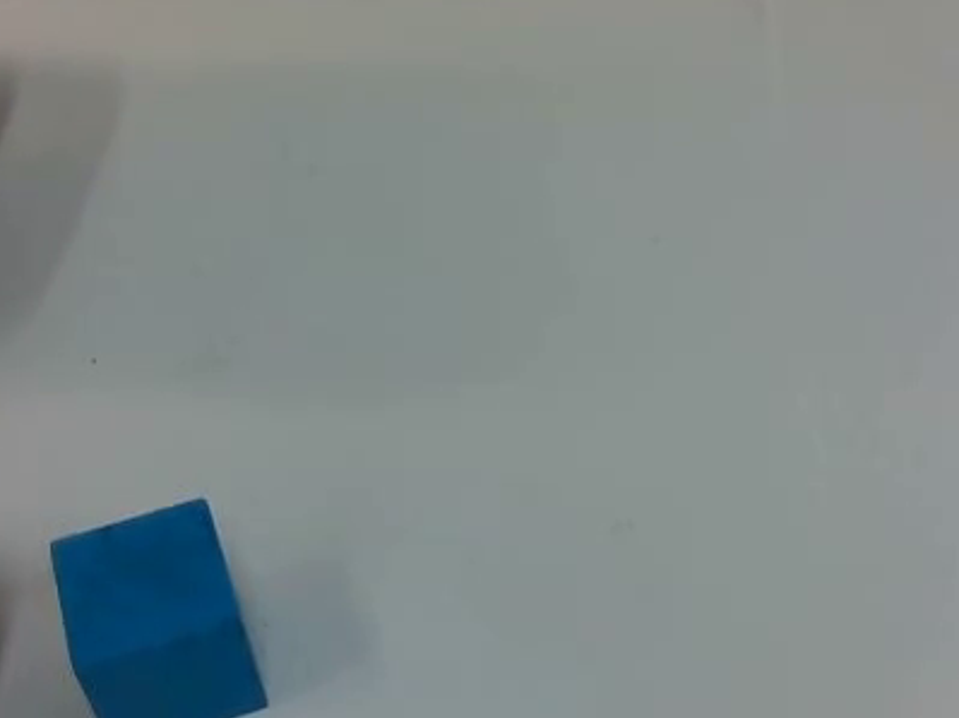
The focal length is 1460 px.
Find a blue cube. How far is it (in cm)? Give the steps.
Location: (159, 627)
Opposite edges: (67, 653), (237, 601)
Size in the image = √((237 − 67)² + (653 − 601)²) = 178 px
Real size ≈ 4.9 cm
Depth = focal length × real size ÷ size in the image = 1460 × 4.9 ÷ 178 = 40.2 cm
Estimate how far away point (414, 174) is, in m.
0.62
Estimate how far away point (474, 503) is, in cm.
50.1
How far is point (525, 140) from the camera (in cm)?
63.1
